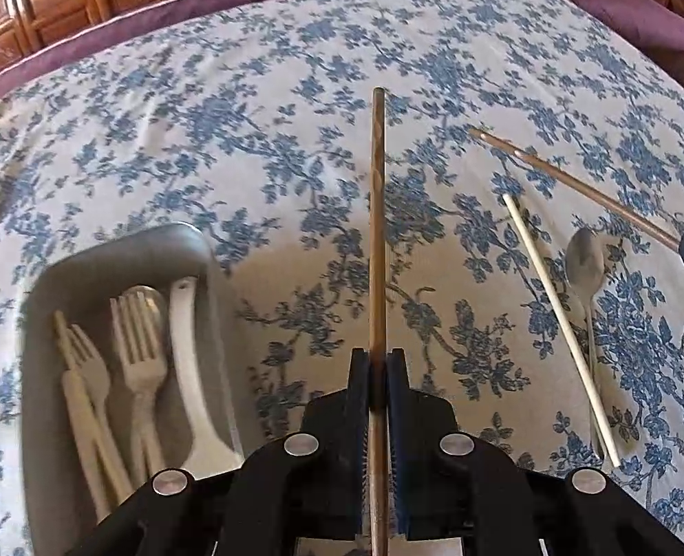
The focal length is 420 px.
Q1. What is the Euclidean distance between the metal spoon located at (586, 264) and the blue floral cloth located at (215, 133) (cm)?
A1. about 31.3cm

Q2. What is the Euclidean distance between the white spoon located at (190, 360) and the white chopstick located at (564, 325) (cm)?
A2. about 20.7cm

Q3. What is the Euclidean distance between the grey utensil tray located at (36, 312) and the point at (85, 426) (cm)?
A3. about 7.0cm

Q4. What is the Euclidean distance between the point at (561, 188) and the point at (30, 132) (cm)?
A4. about 58.0cm

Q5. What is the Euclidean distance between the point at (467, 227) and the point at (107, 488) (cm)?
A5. about 27.0cm

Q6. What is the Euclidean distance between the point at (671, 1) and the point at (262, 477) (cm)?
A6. about 153.3cm

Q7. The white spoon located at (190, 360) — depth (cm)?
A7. about 20.8cm

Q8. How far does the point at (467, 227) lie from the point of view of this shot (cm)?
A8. about 26.8cm

